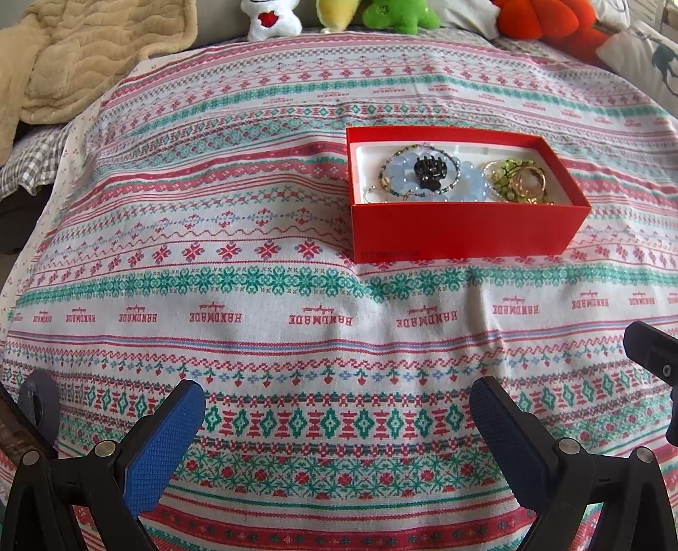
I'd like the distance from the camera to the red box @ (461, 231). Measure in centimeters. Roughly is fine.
The red box @ (461, 231) sits about 20 centimeters away.

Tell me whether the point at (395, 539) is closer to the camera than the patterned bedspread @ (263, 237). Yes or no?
yes

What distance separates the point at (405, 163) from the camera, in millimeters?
Estimated at 223 millimeters.

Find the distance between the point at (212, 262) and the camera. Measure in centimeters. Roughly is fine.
The depth is 21 centimeters.

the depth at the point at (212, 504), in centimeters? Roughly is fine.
Depth: 14 centimeters.

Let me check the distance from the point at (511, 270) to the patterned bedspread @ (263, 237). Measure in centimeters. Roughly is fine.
The distance is about 19 centimeters.

